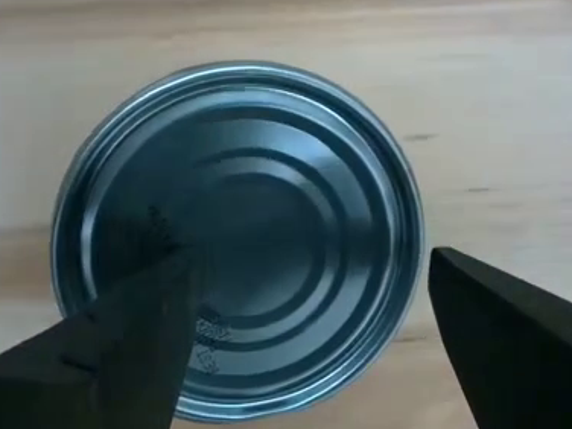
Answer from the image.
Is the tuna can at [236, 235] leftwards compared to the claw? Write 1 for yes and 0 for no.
1

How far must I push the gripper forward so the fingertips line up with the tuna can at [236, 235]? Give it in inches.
approx. 0.5 in

